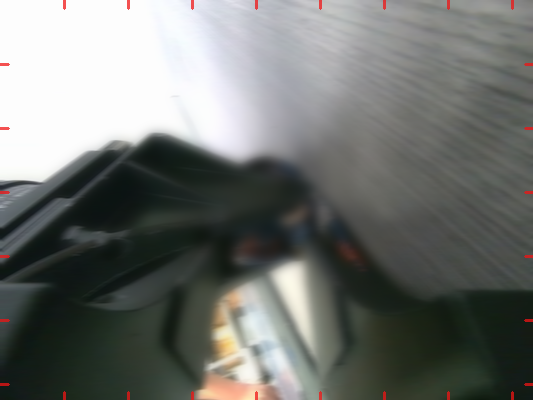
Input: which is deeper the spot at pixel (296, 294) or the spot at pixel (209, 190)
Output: spot at pixel (209, 190)
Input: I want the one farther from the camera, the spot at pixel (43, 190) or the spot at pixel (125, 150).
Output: spot at pixel (125, 150)
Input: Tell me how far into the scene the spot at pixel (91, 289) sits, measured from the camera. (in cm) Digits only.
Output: 10.7
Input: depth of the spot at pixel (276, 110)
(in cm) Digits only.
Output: 15.7
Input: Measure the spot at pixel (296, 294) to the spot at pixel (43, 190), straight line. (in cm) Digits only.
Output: 10.8
